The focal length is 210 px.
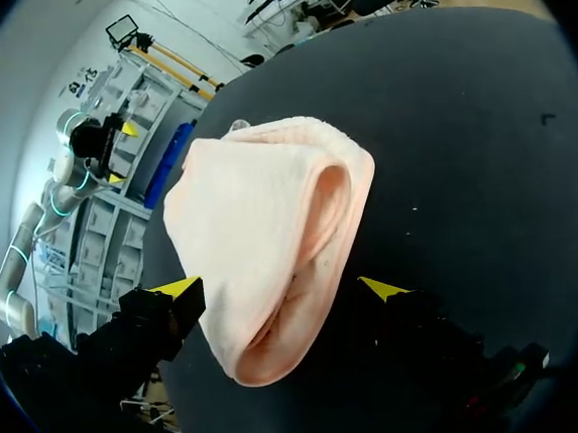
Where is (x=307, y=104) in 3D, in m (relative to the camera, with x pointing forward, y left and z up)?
(0.224, -0.022, 0.131)

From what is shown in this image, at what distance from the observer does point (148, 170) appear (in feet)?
5.689

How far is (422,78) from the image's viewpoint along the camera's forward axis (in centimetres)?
12.2

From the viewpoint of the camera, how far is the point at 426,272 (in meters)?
0.088

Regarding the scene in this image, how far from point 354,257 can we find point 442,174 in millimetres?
73

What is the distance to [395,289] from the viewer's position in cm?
8.5

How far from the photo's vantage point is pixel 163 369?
0.842 feet

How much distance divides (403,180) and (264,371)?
5.95 inches

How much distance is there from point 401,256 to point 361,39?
277 mm

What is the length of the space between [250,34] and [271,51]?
34.4cm

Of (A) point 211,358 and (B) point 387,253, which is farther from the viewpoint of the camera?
(A) point 211,358

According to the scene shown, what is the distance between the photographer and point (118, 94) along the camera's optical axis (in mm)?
1126

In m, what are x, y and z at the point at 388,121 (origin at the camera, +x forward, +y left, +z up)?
(0.135, -0.076, 0.071)

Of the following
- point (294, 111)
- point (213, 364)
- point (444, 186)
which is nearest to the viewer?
point (444, 186)

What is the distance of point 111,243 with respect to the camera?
1525 millimetres

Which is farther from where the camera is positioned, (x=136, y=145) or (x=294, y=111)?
(x=136, y=145)

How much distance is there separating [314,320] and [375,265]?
0.159ft

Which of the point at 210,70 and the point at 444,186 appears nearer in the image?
the point at 444,186

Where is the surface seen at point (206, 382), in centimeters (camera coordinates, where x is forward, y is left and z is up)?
(16.9, 8.9, -18.5)

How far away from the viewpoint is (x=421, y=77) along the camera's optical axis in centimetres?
12.2

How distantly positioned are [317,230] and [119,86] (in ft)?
6.778

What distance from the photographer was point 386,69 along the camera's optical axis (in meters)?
0.152

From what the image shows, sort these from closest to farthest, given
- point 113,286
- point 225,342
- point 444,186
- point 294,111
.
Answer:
point 444,186
point 225,342
point 294,111
point 113,286
